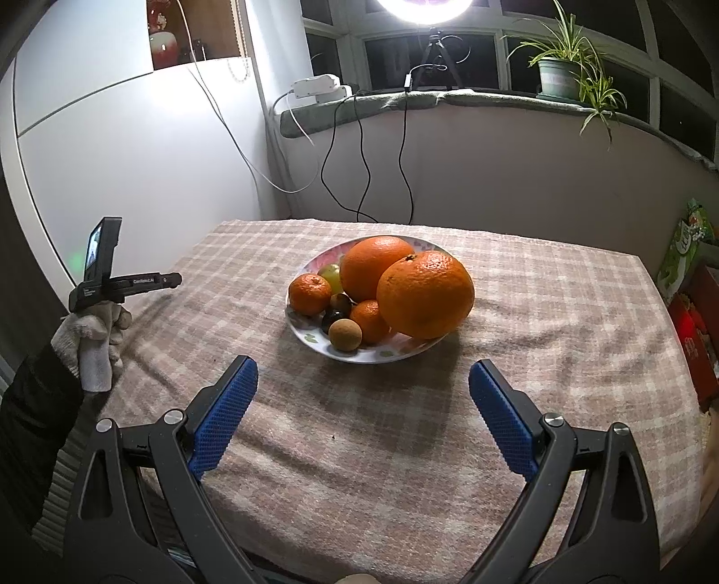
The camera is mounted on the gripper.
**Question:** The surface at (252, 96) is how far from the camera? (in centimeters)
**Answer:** Roughly 57.3 cm.

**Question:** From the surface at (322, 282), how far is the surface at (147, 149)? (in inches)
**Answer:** Roughly 18.2 in.

